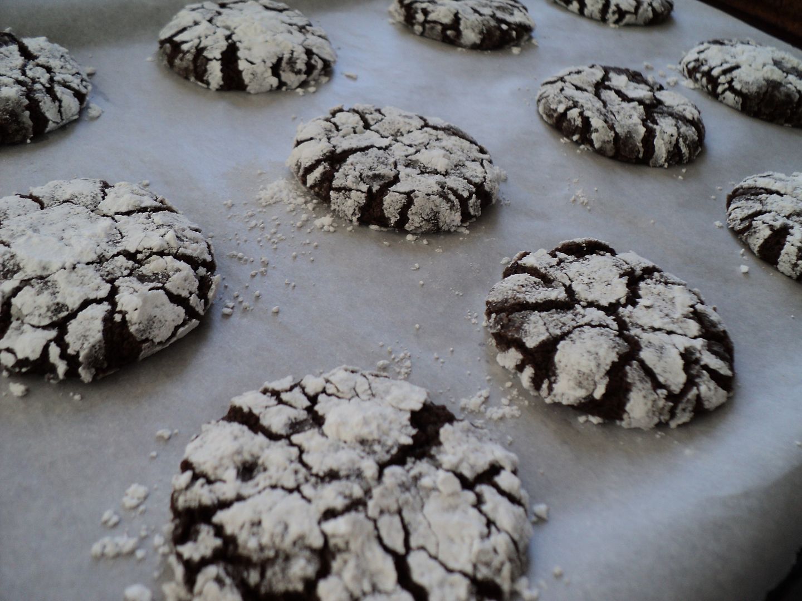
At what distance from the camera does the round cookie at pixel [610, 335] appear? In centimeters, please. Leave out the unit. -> 17.0
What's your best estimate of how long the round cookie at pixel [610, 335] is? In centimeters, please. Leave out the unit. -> 5.3
